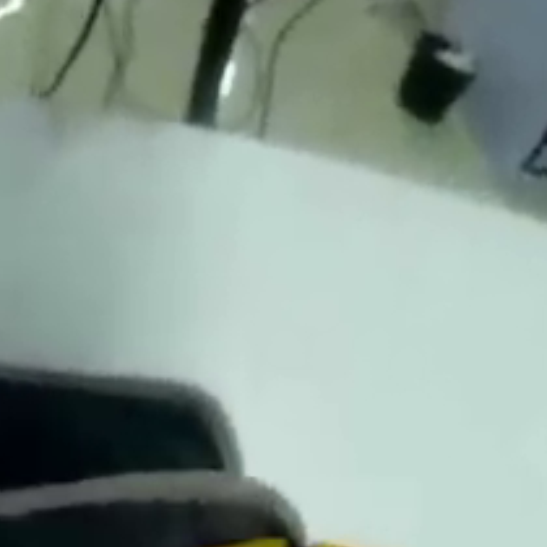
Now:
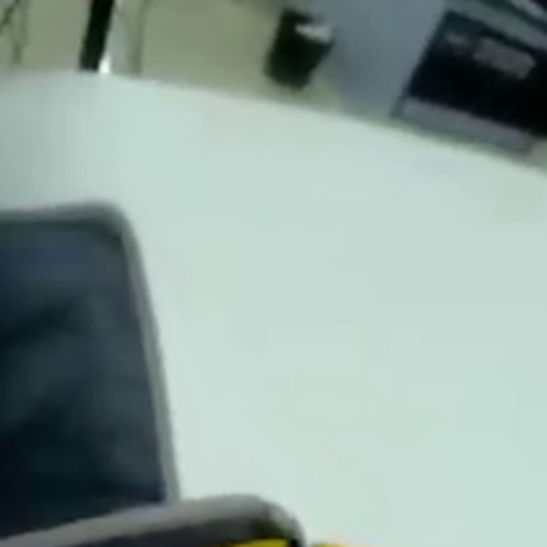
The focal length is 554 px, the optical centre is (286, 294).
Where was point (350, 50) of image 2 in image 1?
[491, 86]
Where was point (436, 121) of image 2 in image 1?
out of view
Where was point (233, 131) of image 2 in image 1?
[385, 237]
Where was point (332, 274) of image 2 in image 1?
[498, 483]
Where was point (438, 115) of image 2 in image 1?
out of view
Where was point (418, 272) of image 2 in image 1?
out of view
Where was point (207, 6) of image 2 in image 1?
[340, 19]
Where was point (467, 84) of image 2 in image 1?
out of view
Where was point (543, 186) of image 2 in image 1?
out of view
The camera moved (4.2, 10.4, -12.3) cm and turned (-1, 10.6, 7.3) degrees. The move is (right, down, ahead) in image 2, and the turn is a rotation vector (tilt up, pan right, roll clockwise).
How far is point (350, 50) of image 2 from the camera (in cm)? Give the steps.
In image 1: (491, 86)
Lens distortion: too large to triangulate
Estimated depth ≈ 217.7 cm
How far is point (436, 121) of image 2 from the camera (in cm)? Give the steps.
In image 1: out of view, so can't triangulate
Estimated depth ≈ 208.9 cm
